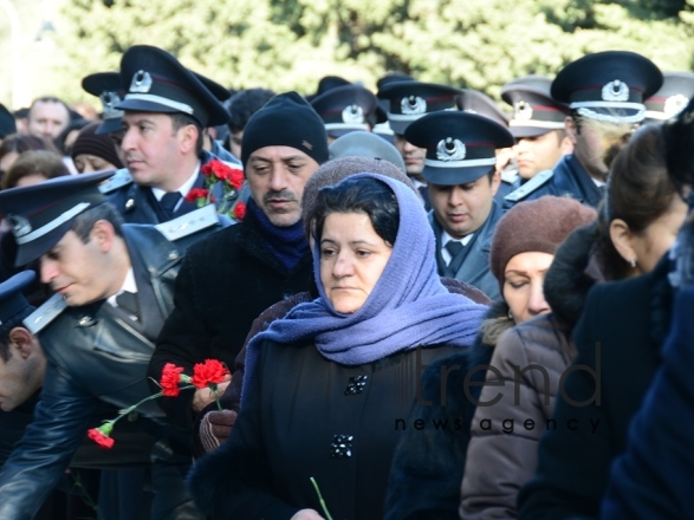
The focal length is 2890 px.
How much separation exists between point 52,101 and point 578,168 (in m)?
13.0

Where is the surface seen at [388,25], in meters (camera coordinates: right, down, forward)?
(0.71, -4.05, 49.83)

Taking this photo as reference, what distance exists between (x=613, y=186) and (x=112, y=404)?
207 inches

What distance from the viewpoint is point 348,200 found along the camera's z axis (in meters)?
8.27

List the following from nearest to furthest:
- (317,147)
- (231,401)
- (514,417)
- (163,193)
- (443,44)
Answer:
(514,417)
(231,401)
(317,147)
(163,193)
(443,44)

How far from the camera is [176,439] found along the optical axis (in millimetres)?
11046

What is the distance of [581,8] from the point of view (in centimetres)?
4614

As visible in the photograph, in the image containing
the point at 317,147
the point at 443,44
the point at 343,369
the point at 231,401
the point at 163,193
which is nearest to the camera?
the point at 343,369

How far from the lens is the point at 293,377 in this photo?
8013mm

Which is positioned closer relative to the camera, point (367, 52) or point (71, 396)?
point (71, 396)

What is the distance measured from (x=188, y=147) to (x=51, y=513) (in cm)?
211

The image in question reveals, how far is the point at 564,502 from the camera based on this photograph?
507cm

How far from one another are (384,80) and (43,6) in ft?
125

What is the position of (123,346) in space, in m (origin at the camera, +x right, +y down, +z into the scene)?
(-0.88, 0.34, 11.34)

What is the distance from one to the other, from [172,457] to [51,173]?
405 cm

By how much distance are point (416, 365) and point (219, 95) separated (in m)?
7.92

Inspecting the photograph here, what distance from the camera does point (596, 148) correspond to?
43.5 feet

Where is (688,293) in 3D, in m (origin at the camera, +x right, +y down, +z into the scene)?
(0.46, 0.05, 3.89)

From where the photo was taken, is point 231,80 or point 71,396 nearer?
point 71,396

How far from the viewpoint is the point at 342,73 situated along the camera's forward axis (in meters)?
49.1

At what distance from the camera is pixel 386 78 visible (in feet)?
95.5

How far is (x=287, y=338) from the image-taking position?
26.5 feet

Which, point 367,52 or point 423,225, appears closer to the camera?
point 423,225
